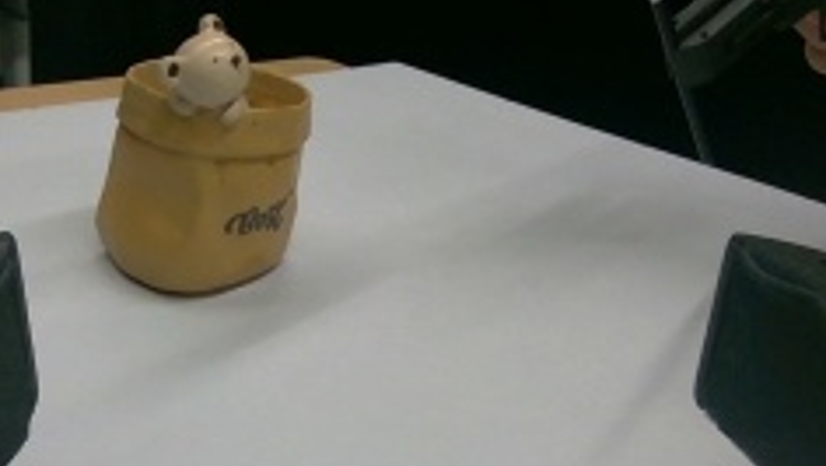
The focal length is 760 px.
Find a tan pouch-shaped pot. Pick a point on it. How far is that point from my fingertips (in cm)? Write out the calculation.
Where the fingertips would meet: at (379, 311), depth ≈ 11.2 cm
Tan pouch-shaped pot: at (197, 201), depth ≈ 29.2 cm
Forward = object depth - fingertip depth = 29.2 - 11.2 = 18.0 cm
Right of the fingertips ≈ -5.4 cm
Down from the fingertips ≈ -3.9 cm
Straight-line distance = √(forward² + right² + down²) = √(18.0² + (-5.4)² + (-3.9)²) = 19.2 cm
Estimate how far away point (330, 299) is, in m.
0.33
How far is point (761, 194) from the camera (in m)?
0.57
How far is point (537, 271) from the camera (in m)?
0.39
